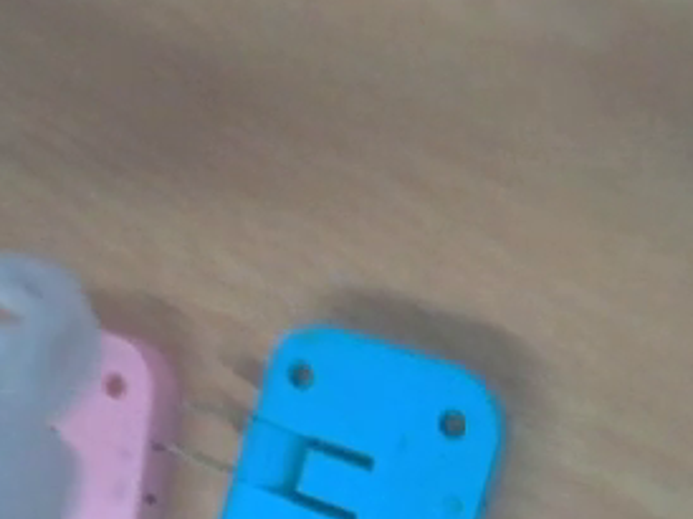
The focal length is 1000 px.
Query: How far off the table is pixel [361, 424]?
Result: around 1.6 cm
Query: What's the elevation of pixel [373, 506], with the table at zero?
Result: around 1.6 cm
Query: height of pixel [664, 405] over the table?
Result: around 0.0 cm
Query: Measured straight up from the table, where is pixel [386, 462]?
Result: around 1.6 cm
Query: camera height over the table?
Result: around 23.1 cm
